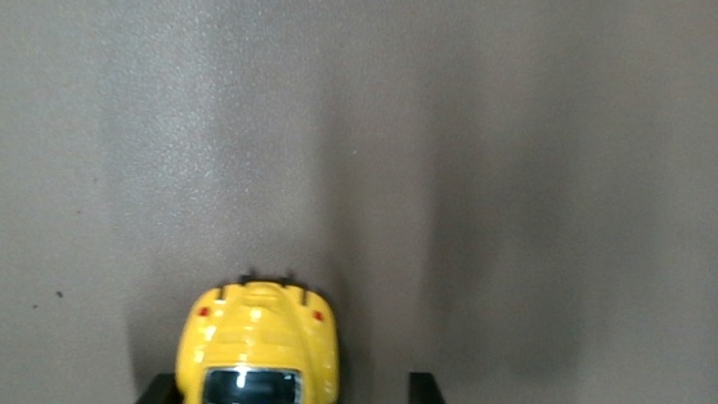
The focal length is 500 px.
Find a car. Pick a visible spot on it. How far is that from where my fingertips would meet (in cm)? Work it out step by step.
Where the fingertips would meet: pixel (295, 392), depth ~ 16.4 cm
Car: pixel (259, 364), depth ~ 12.5 cm
Ahead = object depth - fingertip depth = 12.5 - 16.4 = -3.9 cm
Right of the fingertips ~ -0.7 cm
Down from the fingertips ~ -2.2 cm
Distance = sqrt(ahead**2 + right**2 + down**2) = sqrt((-3.9)**2 + (-0.7)**2 + (-2.2)**2) = 4.5 cm
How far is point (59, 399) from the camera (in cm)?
14.8
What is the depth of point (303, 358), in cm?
12.9
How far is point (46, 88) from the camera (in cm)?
13.1
